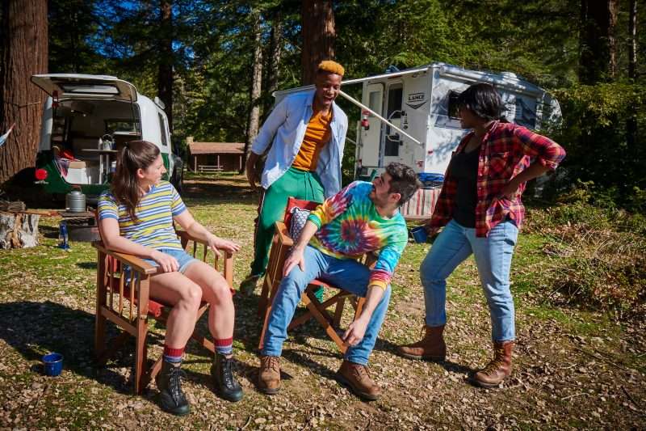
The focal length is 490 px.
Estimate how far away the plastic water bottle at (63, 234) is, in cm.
532.8
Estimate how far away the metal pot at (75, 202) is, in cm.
590.6
